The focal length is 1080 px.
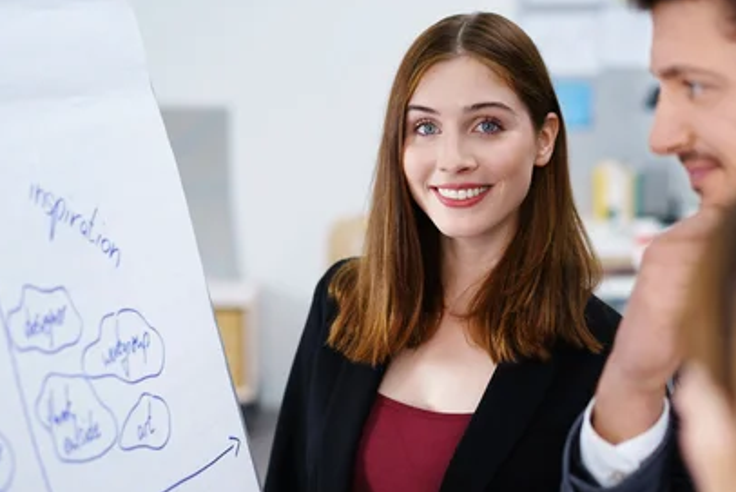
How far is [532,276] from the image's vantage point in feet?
5.06

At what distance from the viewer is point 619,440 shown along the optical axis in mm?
1035

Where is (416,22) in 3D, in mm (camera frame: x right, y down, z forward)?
(194, -894, 4333)

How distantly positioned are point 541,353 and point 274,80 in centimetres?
310

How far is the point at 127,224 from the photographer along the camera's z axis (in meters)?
1.16

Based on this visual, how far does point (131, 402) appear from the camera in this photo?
1.11m

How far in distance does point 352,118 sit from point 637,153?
1.18m

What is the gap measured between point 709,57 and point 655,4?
9cm

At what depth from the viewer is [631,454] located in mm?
1014

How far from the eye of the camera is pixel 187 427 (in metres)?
1.18

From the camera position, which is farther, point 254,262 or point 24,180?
point 254,262

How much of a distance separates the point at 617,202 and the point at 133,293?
10.9ft

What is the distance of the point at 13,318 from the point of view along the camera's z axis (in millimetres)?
998

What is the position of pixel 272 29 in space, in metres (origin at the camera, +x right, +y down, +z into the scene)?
(-0.38, -0.87, 4.38)

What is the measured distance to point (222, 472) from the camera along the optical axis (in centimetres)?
122

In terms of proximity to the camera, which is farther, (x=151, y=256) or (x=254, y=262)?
(x=254, y=262)

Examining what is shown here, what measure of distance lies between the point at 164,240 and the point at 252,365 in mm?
3170

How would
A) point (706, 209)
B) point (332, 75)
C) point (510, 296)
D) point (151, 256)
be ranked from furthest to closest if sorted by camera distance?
point (332, 75) > point (510, 296) > point (151, 256) > point (706, 209)

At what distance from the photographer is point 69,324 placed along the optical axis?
1.06m

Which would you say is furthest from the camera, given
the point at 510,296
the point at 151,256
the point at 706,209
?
the point at 510,296

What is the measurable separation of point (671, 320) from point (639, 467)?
0.47 ft

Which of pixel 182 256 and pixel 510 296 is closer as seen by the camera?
pixel 182 256

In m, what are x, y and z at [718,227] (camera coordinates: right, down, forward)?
(0.23, -0.01, 0.69)
